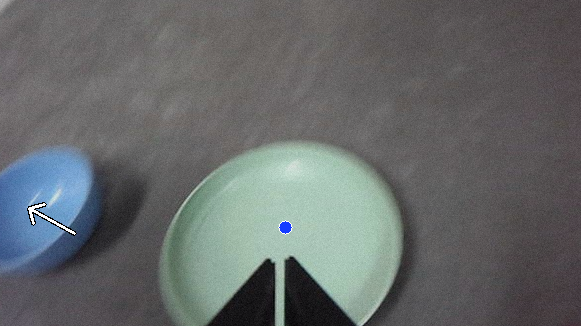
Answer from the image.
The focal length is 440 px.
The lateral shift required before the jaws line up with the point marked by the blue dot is 0.7 cm right.
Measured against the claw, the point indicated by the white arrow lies left.
